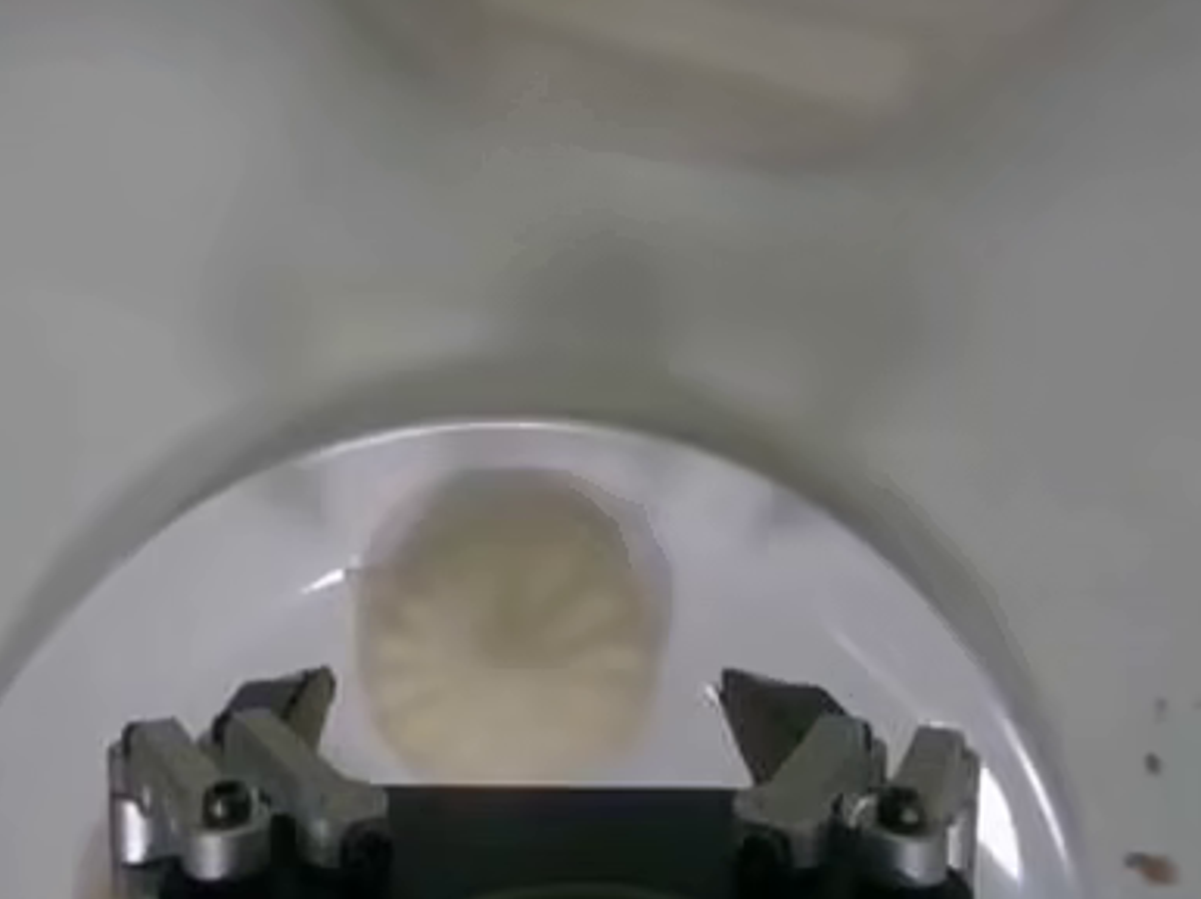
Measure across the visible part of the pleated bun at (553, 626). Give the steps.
Physical size ≈ 8.8 cm
Opposite edges: (356, 626), (667, 626)
Apparent size = 667 - 356 = 311 px
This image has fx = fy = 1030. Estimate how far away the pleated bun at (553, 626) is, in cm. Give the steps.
Distance = focal length * physical size / apparent size = 1030 * 8.8 / 311 = 29.1 cm
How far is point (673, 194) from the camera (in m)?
0.32
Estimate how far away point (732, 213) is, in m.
0.32
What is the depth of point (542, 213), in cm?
31.8
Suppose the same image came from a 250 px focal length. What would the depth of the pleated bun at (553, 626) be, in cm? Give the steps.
Distance = focal length * physical size / apparent size = 250 * 8.8 / 311 = 7.1 cm
